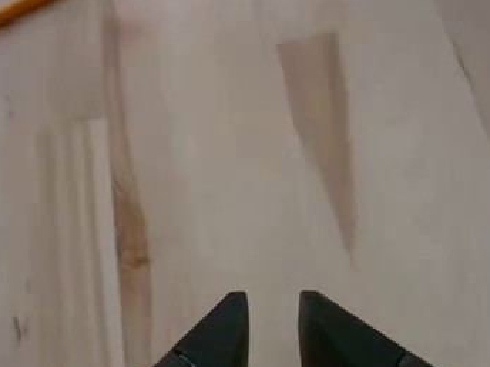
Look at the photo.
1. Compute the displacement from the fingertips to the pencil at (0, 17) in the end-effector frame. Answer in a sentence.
Shift 6.1 inches to the left, 3.4 inches up and 8.2 inches forward.
